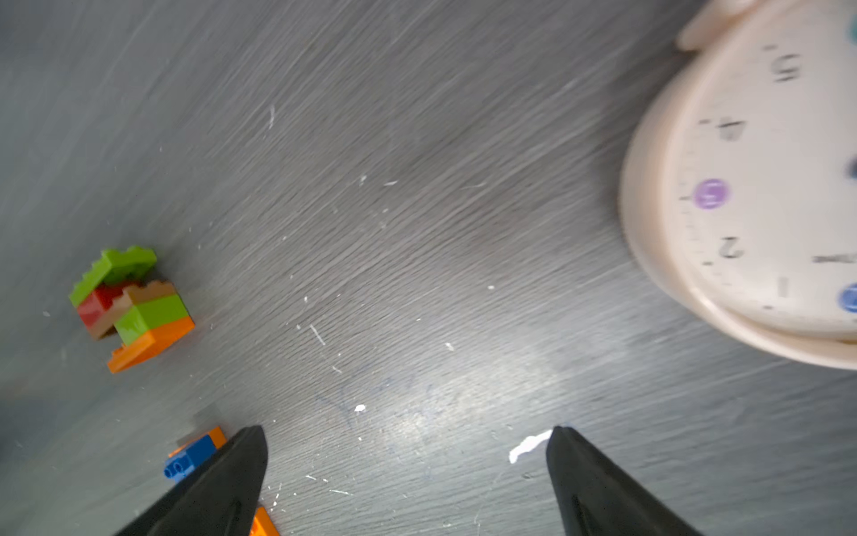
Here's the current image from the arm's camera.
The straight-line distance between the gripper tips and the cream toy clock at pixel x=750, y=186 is 13.8 centimeters.
